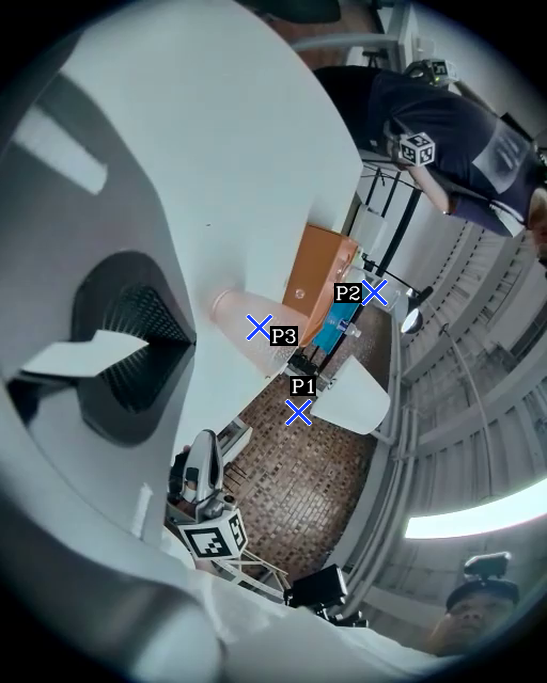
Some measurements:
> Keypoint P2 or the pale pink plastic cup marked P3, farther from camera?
Keypoint P2.
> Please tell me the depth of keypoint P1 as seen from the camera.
2261 mm.
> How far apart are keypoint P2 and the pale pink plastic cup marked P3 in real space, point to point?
267 mm.
